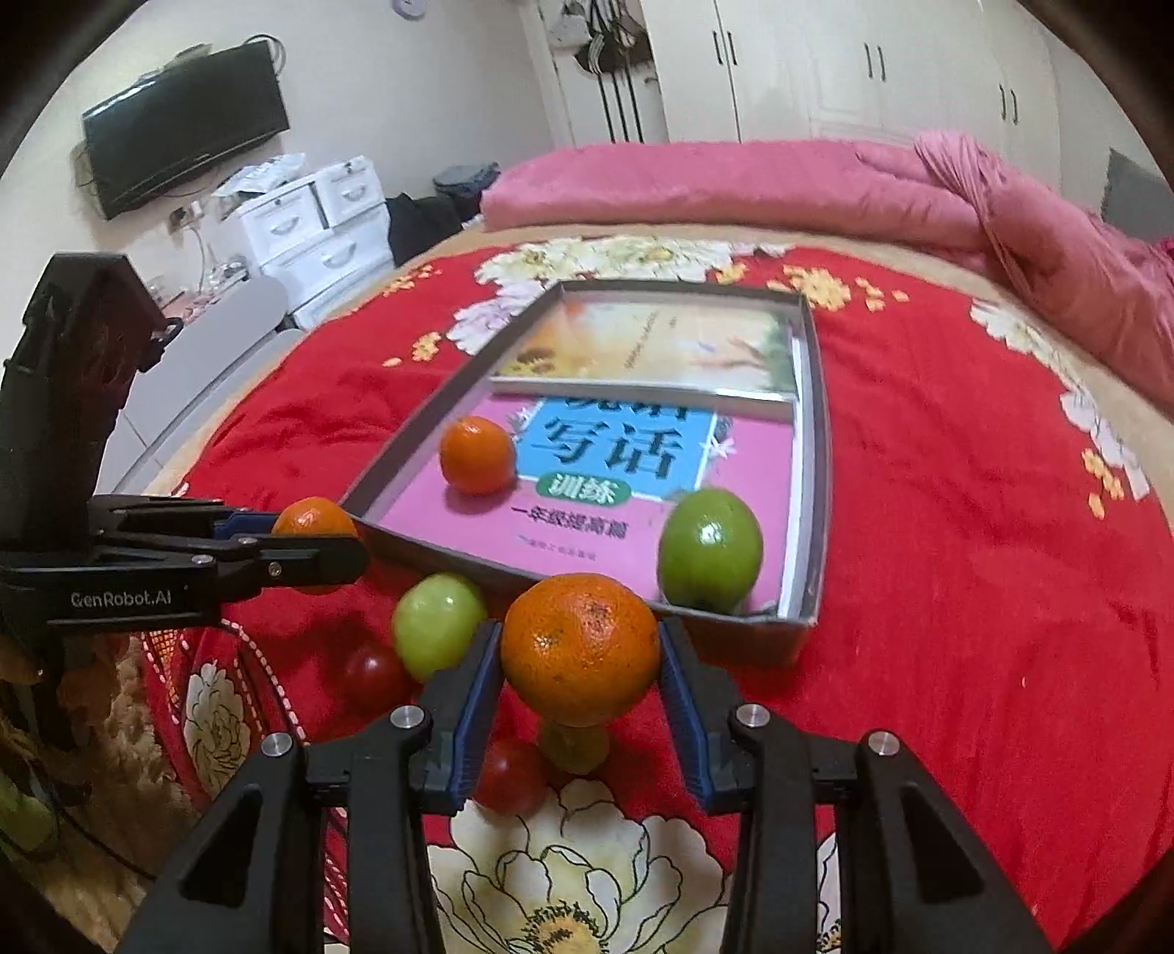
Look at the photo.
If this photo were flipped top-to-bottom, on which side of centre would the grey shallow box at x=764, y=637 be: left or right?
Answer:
Right
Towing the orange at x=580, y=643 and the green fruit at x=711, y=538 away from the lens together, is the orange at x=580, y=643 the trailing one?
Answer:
Yes
